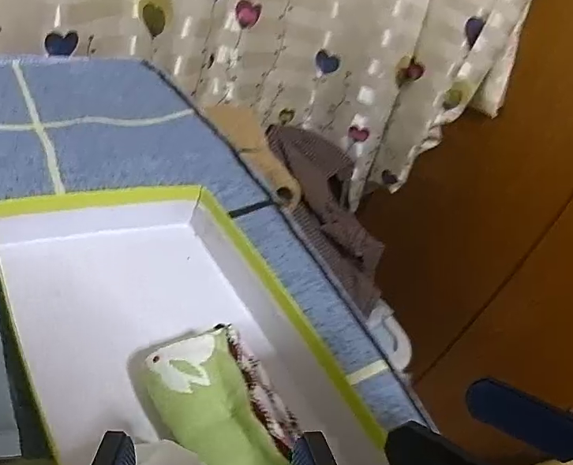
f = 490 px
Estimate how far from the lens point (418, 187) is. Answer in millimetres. 1049
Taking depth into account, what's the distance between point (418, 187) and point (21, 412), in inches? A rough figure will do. 38
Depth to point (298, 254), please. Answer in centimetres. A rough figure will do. 36
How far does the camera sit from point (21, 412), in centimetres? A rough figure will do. 19
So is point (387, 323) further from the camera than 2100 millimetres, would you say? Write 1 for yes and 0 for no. 0
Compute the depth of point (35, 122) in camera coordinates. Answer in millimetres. 395
